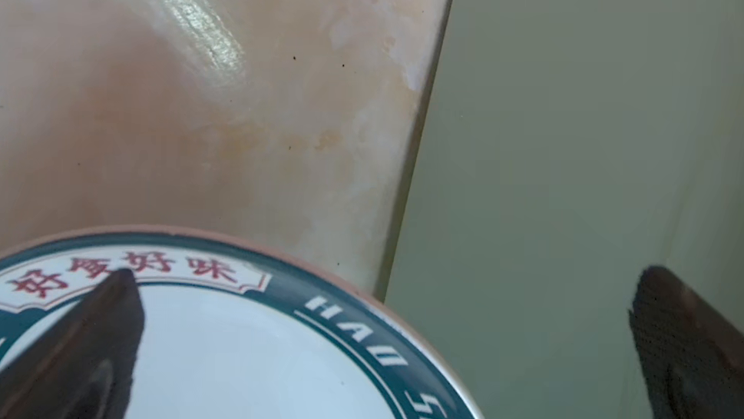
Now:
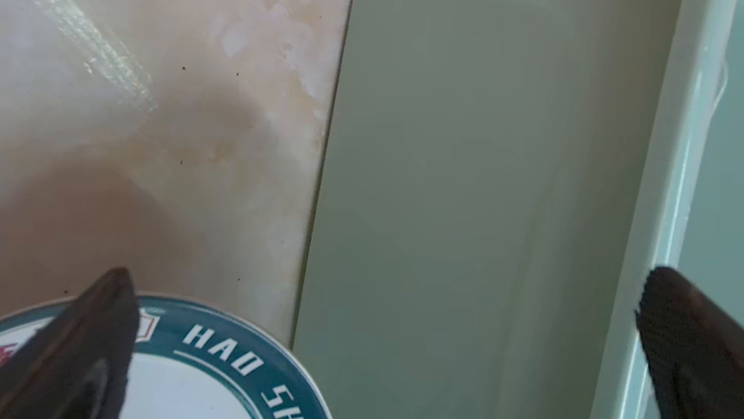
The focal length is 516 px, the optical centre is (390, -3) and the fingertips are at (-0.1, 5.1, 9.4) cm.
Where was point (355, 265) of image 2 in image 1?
[451, 262]
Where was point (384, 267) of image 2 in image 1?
[482, 269]
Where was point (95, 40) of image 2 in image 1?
[218, 28]
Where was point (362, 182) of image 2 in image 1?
[460, 180]
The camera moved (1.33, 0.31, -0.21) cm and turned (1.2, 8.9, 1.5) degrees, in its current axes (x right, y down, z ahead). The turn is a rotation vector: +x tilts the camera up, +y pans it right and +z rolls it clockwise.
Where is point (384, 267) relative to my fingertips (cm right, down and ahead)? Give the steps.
In image 1: (482, 269)
Lens distortion: small
Without the rotation = (482, 269) rotated by (-1.2, -8.9, -1.5) degrees = (409, 277)
Disparity in x = 409 - 384 = 25 px
Pixels from centre = 409 - 390 = 19 px
Depth = (focal length × move right - pixels from centre × move ahead) / disparity = (516 × 1.33 - 19 × (-0.21)) / 25 = (686.28 - (-3.99)) / 25 = 690.27 / 25 = 27.6 cm
Right of the camera ≈ -0.3 cm
Down from the camera ≈ 13.5 cm
From the fingertips = (right, down, depth) - fingertips = (-0.3, 13.5, 27.6) - (-0.1, 5.1, 9.4) = (-0.2, 8.4, 18.2) cm
Between the fingers? no
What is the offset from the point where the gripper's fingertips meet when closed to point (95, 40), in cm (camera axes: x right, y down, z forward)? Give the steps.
In image 1: (218, 28)
Lens distortion: small
Without the rotation = (218, 28) rotated by (-1.2, -8.9, -1.5) degrees = (124, 47)
Disparity in x = 124 - 95 = 29 px
Pixels from centre = 124 - 390 = -266 px
Depth = (focal length × move right - pixels from centre × move ahead) / disparity = (516 × 1.33 - (-266) × (-0.21)) / 29 = (686.28 - 55.86) / 29 = 630.42 / 29 = 21.7 cm
Right of the camera = (x - centre x) × depth / focal length = (95 - 390) × 21.7 / 516 = -12.4 cm
Down from the camera = (y - centre y) × depth / focal length = (40 - (-3)) × 21.7 / 516 = 1.8 cm
From the fingertips = (right, down, depth) - fingertips = (-12.4, 1.8, 21.7) - (-0.1, 5.1, 9.4) = (-12.3, -3.3, 12.3) cm
Between the fingers? no
